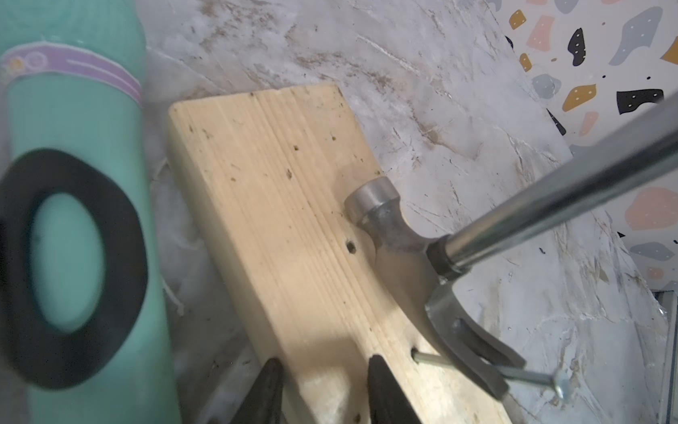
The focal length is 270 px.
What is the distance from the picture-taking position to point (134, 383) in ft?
0.226

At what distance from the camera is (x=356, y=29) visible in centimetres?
22.6

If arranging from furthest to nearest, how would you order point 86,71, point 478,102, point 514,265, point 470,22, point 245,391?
point 470,22, point 478,102, point 514,265, point 245,391, point 86,71

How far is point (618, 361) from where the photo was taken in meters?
0.273

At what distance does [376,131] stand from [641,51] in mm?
406

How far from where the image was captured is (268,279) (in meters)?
0.091

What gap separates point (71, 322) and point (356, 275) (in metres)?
0.084

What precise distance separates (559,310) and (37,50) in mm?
354

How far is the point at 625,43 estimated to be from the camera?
37.0cm

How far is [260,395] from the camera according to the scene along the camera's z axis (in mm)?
74

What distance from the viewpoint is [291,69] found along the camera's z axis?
175 millimetres

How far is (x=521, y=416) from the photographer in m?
0.183

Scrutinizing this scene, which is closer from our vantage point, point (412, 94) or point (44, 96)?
point (44, 96)

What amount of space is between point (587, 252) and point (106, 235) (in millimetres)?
417

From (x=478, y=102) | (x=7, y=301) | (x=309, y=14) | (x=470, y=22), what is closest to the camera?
(x=7, y=301)

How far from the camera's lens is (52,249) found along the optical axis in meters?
0.063

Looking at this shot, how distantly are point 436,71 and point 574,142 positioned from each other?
31.0 cm

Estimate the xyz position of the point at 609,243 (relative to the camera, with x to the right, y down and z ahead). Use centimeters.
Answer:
(33.3, 3.6, 35.3)

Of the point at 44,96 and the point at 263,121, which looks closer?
the point at 44,96

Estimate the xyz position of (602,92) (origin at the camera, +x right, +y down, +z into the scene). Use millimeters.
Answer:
(360, -154, 397)

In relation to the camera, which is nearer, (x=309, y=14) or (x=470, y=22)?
(x=309, y=14)

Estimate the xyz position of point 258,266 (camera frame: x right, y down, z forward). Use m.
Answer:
(-0.028, 0.018, 0.092)
